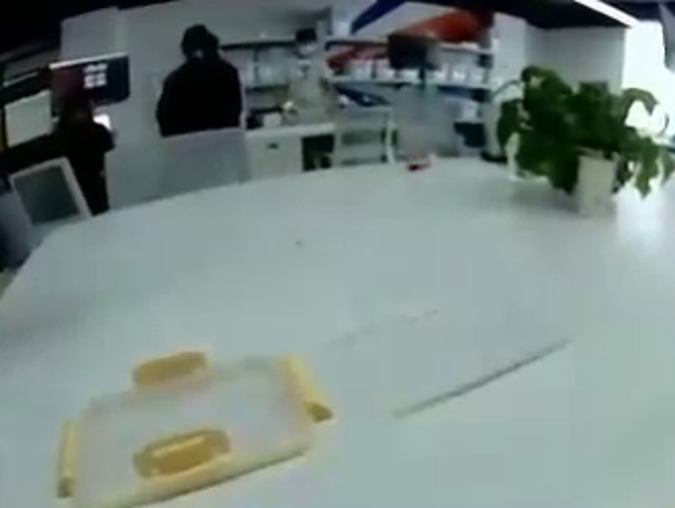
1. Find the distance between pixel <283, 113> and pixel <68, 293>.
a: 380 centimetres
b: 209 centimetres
a
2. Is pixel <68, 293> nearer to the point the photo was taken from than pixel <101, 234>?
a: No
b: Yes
b
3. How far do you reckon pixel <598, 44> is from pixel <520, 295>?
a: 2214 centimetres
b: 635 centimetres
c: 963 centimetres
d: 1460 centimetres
b
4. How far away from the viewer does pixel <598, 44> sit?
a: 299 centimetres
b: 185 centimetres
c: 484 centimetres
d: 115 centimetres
c
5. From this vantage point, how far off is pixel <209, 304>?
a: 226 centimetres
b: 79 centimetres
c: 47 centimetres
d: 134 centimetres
c
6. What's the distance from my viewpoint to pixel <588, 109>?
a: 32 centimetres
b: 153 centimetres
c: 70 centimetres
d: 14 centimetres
c
